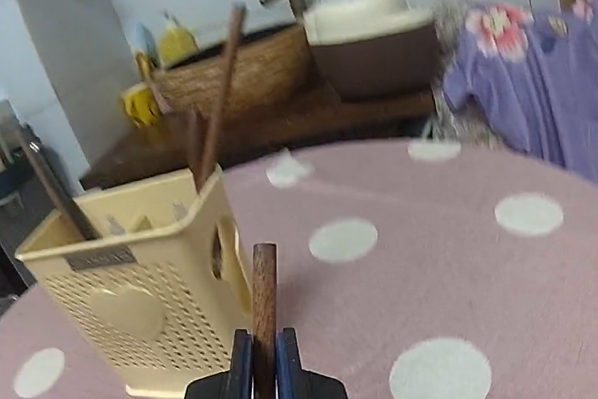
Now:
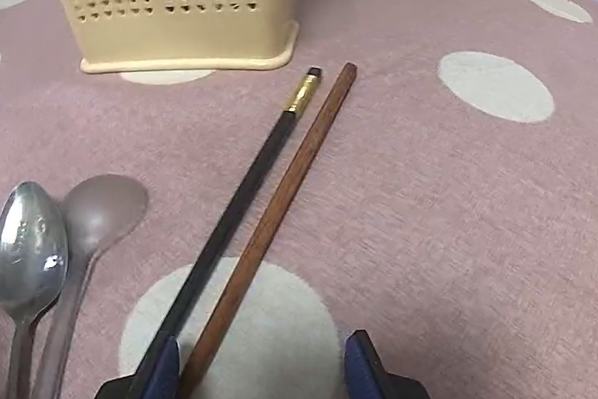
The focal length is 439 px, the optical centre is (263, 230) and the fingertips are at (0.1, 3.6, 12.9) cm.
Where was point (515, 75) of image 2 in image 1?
[461, 359]
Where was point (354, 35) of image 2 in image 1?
[327, 345]
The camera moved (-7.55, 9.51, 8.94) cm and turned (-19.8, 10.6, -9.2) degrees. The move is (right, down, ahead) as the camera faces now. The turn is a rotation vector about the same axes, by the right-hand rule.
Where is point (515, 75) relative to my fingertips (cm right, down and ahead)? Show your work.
Match in image 1: (461, 359)
Lens distortion: too large to triangulate
Depth by eye ≈ 21.7 cm
Right of the camera ≈ 15.0 cm
Down from the camera ≈ -9.2 cm
From the fingertips = (right, down, depth) - fingertips = (15.0, -9.2, 21.7) - (0.1, 3.6, 12.9) = (14.9, -12.8, 8.8) cm
Would closing now pinch that exact spot? no
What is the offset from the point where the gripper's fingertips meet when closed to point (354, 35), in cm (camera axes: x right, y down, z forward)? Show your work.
Match in image 1: (327, 345)
Lens distortion: too large to triangulate
Depth by eye ≈ 24.9 cm
Right of the camera ≈ 5.7 cm
Down from the camera ≈ -12.1 cm
From the fingertips = (right, down, depth) - fingertips = (5.7, -12.1, 24.9) - (0.1, 3.6, 12.9) = (5.6, -15.7, 12.0) cm
Would closing now pinch that exact spot? no
